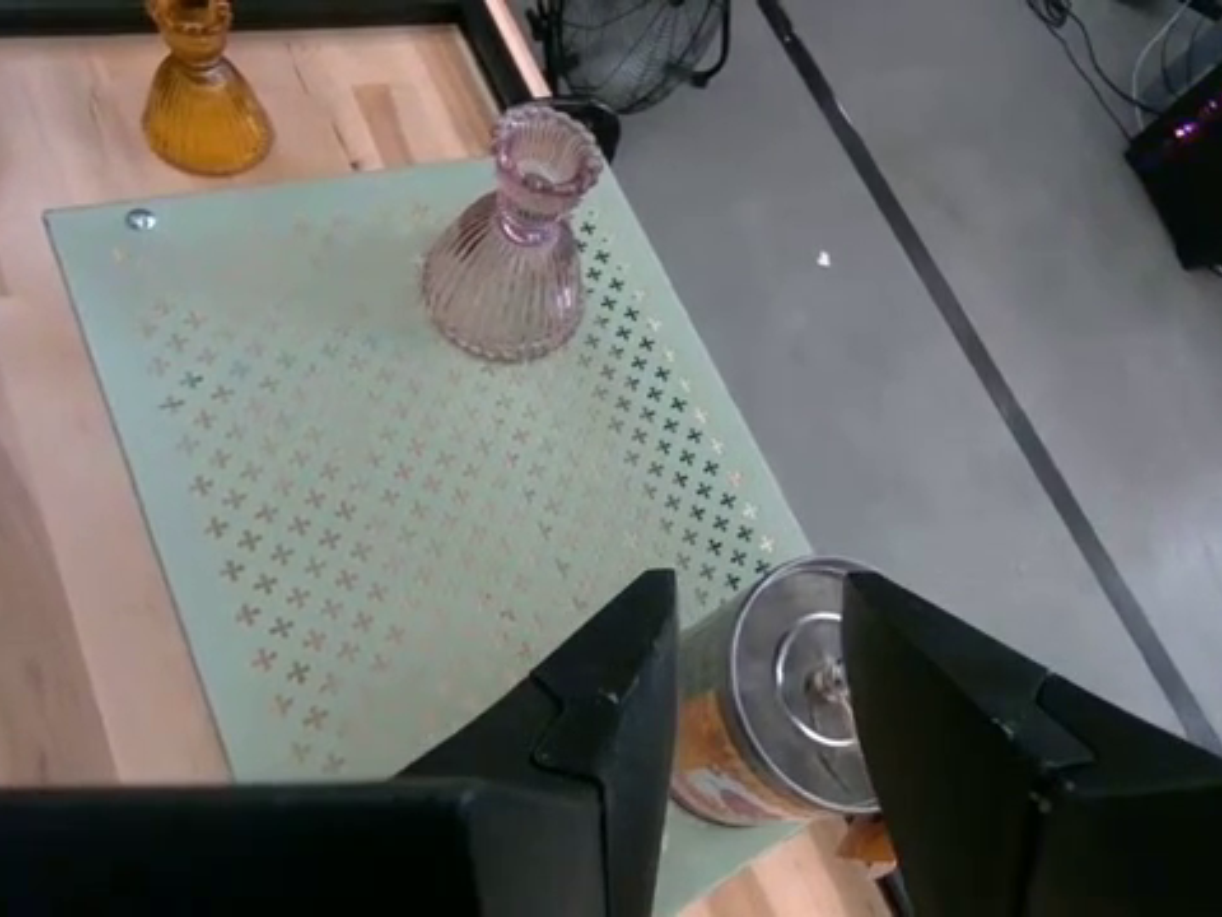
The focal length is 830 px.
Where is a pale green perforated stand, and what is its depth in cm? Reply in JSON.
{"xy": [301, 459], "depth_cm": 29.6}
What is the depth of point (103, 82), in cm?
48.5
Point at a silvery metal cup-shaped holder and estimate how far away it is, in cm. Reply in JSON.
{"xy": [787, 686], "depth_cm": 23.8}
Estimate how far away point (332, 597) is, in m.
0.281
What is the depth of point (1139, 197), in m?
2.493
